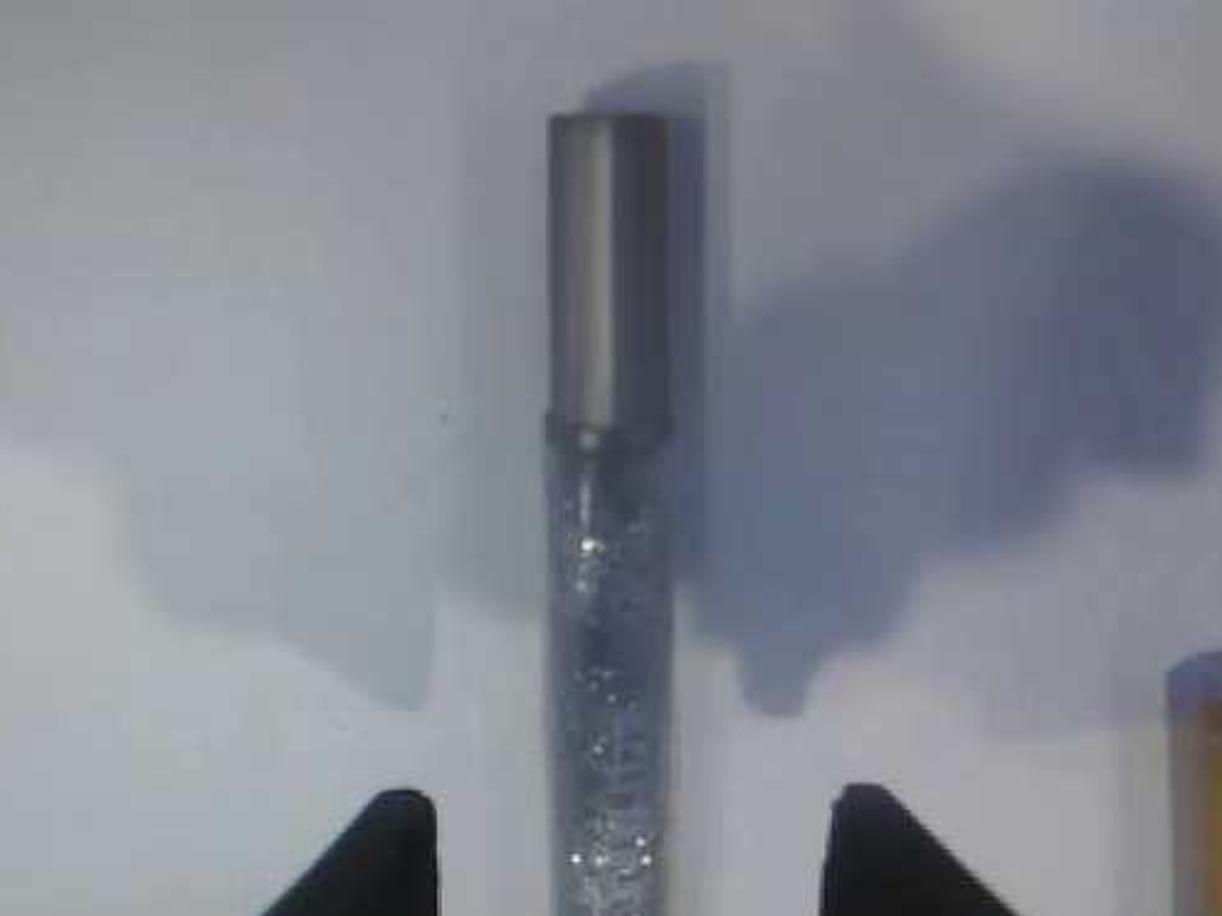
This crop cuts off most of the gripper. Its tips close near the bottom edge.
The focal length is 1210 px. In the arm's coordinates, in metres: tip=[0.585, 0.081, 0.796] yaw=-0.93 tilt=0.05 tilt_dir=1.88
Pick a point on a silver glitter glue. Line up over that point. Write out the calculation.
Silver glitter glue: pixel (613, 739)
Spot straight below the gripper: (637, 751)
Error right in the image ~ -0.003 m
Error up in the image ~ 0.001 m
Image right, in the arm's axes = (cos(yaw), sin(yaw)) = (cos(-0.93), sin(-0.93)) = (0.598, -0.802)
Image up, in the arm's axes = (-sin(yaw), cos(yaw)) = (0.802, 0.598)
Move = error right * image right + error up * image up = -0.003 * (0.598, -0.802) + 0.001 * (0.802, 0.598) = (-0.001, 0.003) m
Target = tip + move = (0.585, 0.081) + (-0.001, 0.003) = (0.584, 0.084) m
Length of the move = sqrt((-0.001)**2 + 0.003**2) = 0.003 m
Lined up before the move (within 0.02 m)? 0.003 < 0.02, so yes
